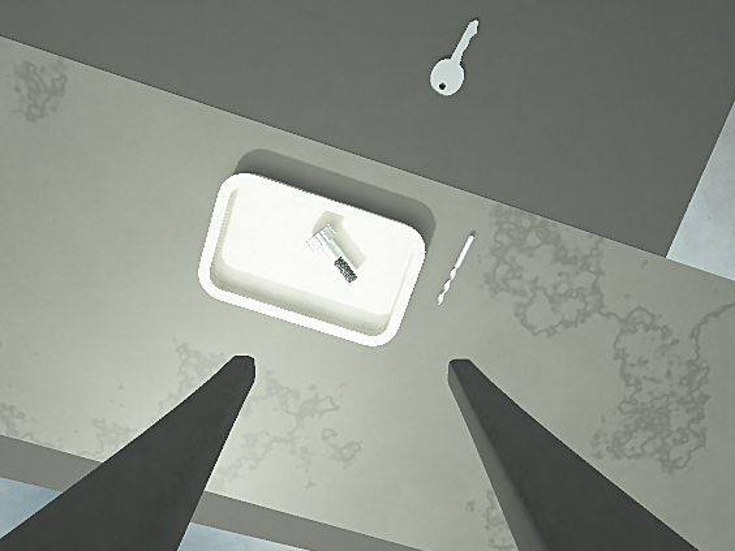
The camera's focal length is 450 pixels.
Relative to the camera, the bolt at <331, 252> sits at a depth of 280 mm.
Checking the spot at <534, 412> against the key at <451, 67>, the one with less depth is the key at <451, 67>.
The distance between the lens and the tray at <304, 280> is 298 mm.
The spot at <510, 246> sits 300 mm from the camera.
